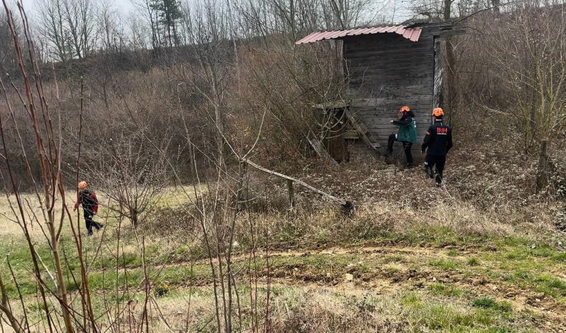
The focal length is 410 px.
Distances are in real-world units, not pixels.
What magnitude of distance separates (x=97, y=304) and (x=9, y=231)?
9458mm

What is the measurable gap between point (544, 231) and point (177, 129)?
19869 millimetres

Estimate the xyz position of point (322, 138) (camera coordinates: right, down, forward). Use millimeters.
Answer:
(1280, -933, 13500)

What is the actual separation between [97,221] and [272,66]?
8.50m

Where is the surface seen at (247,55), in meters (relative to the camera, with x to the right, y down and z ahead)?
(-1.75, -5.51, 20.55)

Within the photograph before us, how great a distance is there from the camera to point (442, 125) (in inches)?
399

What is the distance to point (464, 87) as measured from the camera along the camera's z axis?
20109 millimetres

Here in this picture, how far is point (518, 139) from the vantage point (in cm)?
1302

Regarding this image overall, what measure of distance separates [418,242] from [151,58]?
3552cm

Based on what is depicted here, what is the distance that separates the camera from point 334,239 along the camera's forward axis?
330 inches

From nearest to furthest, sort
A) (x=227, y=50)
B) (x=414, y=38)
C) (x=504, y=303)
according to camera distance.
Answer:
(x=504, y=303) < (x=414, y=38) < (x=227, y=50)

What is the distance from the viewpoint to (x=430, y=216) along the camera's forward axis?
8344mm

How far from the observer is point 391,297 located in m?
5.57

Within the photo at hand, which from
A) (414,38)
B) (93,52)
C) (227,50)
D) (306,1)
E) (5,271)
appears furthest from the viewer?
(93,52)

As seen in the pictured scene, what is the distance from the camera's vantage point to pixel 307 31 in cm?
2081

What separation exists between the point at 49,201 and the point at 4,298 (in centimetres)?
47

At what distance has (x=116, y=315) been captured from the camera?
8.87ft

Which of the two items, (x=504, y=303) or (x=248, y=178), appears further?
(x=504, y=303)

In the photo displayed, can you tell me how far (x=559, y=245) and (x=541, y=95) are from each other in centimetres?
619

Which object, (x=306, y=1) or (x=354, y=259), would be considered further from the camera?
(x=306, y=1)

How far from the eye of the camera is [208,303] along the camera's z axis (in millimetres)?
5516

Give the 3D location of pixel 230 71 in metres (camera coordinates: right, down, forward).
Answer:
(-2.21, -3.96, 17.23)
